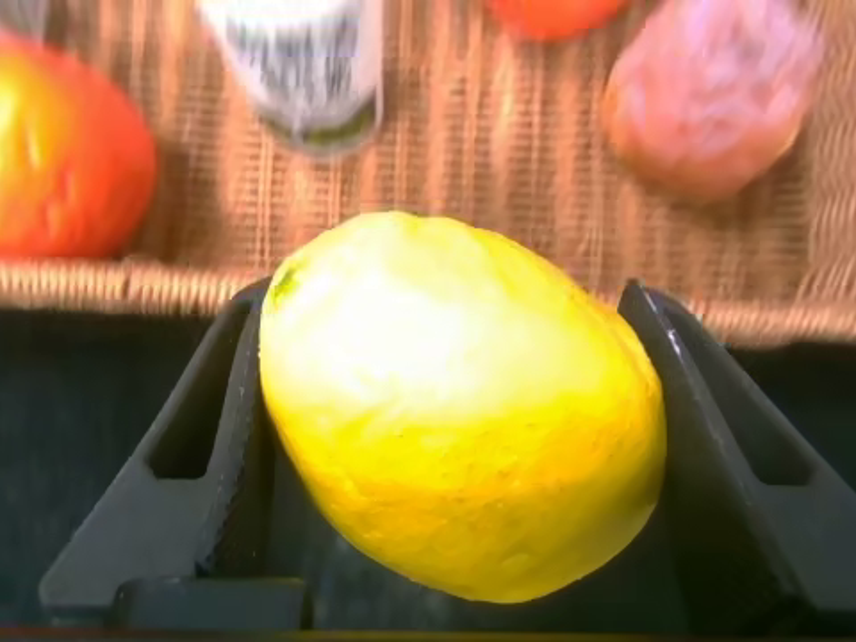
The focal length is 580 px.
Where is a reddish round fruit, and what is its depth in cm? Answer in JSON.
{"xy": [710, 90], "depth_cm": 19.7}
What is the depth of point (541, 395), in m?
0.081
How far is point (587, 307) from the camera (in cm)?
9.5
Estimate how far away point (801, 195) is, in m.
0.252
